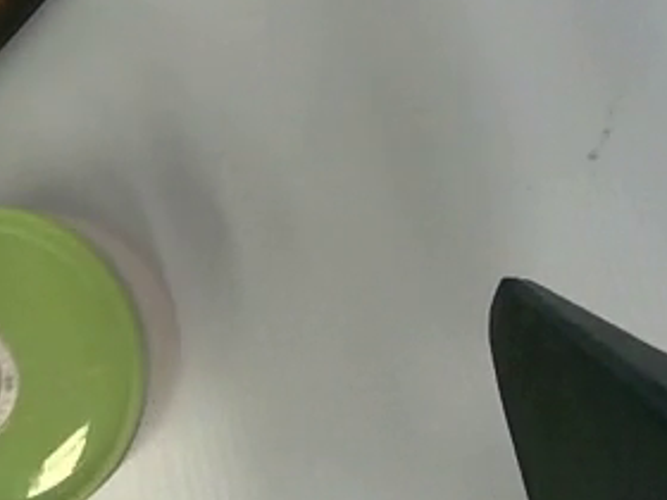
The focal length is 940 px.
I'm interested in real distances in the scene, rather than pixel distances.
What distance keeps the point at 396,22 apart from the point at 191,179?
0.11 metres

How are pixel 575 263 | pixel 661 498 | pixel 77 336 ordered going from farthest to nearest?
pixel 575 263 > pixel 77 336 > pixel 661 498

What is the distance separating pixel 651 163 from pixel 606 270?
4.6 cm

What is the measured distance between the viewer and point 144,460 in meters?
0.39

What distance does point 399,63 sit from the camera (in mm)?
383

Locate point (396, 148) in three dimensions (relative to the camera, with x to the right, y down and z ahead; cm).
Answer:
(2.5, -4.2, 38.3)

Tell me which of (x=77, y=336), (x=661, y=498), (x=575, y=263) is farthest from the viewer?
(x=575, y=263)

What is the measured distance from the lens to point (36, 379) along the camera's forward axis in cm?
31.8

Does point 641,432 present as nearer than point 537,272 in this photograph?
Yes

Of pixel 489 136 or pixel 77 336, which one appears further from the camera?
pixel 489 136

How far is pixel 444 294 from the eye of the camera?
0.38 meters

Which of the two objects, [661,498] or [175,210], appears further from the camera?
[175,210]

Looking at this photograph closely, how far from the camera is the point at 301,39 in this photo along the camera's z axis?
38.4 cm

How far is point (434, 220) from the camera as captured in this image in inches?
15.07

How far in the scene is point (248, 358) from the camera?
38.6 cm

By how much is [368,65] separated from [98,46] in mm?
115

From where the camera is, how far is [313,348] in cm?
38.5

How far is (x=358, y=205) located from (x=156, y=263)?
0.286 ft

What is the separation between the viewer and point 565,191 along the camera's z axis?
1.250 ft

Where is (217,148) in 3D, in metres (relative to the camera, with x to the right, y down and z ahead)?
(-0.049, -0.042, 0.386)

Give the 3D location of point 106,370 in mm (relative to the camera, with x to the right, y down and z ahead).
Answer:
(-78, 41, 316)

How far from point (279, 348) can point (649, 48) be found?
0.624 feet
